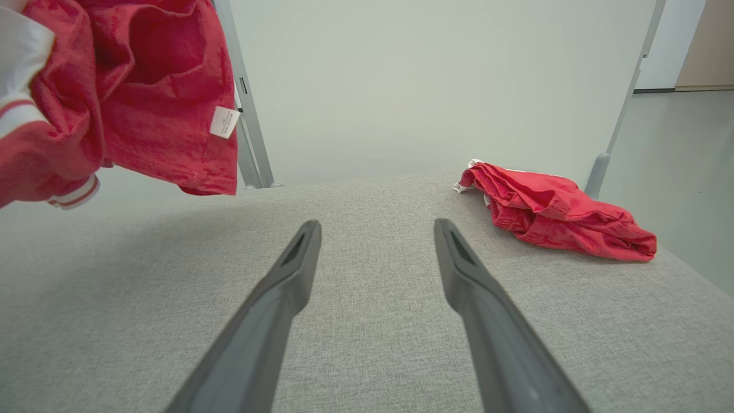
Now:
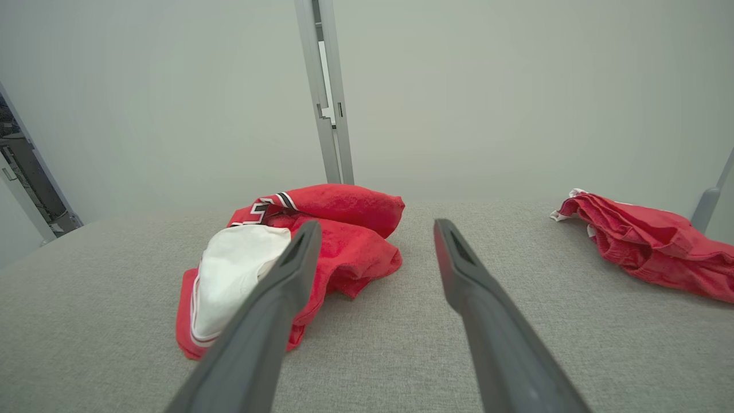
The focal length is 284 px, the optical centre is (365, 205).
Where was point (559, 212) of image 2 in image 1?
[460, 183]
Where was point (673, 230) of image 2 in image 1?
[551, 193]
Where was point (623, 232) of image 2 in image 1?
[509, 198]
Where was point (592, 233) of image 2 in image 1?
[487, 201]
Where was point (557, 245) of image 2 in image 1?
[456, 216]
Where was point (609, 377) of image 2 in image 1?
hidden
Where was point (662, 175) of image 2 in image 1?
[559, 144]
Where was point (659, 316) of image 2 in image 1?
[543, 277]
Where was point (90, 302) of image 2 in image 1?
out of view
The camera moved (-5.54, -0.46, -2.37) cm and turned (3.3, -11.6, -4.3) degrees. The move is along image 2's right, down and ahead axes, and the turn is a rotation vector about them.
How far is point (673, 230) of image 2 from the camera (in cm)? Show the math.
Match in image 1: (551, 193)
Lens distortion: too large to triangulate
Depth by eye: about 22.6 cm
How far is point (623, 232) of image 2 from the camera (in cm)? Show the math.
Match in image 1: (509, 198)
Lens distortion: too large to triangulate
Depth by eye: about 26.3 cm
